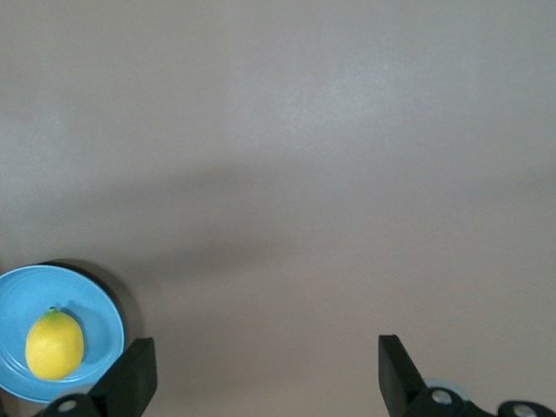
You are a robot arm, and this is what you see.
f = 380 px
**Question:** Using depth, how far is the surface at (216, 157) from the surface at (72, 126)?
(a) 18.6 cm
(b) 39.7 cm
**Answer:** a

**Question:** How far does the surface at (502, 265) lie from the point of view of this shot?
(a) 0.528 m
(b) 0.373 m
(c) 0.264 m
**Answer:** a

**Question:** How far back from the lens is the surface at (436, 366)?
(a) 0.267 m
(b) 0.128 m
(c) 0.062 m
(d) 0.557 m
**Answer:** d

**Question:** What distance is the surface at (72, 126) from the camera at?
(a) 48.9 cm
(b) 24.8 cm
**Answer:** a

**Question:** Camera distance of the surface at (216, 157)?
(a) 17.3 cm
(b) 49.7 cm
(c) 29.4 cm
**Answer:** b

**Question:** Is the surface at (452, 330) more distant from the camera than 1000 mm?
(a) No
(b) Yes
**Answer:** a

